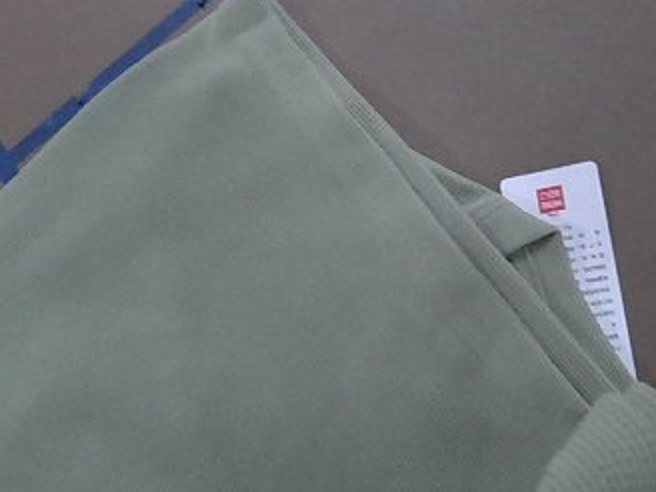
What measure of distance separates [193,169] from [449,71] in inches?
4.90

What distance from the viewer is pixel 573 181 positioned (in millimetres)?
364

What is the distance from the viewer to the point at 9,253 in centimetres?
45.0

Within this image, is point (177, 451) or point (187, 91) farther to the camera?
point (187, 91)

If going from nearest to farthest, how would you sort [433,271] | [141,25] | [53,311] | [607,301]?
[607,301] → [433,271] → [53,311] → [141,25]

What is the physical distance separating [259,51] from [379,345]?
0.151 meters

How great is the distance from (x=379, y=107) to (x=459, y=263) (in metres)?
0.082

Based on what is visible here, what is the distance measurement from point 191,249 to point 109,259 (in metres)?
0.041

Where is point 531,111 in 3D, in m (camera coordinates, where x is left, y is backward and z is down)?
(-0.085, -0.381, -0.057)

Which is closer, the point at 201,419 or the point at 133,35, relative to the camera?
the point at 201,419

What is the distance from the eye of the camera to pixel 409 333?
370 millimetres

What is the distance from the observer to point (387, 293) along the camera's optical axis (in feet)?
1.241

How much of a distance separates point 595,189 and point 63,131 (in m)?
0.253

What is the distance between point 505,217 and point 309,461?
125 millimetres

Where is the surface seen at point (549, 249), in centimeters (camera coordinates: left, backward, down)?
(-8.6, -35.6, 0.1)

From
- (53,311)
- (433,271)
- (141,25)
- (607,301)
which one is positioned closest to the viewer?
(607,301)

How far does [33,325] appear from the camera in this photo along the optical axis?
1.433 ft

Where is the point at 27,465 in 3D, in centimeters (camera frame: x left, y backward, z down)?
(13.0, -41.9, 9.5)

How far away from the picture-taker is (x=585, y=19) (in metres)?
0.384

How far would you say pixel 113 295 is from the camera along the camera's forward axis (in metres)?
0.427

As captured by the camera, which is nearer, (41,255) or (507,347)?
(507,347)

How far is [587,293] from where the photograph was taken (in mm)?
348

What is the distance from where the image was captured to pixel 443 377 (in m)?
0.360
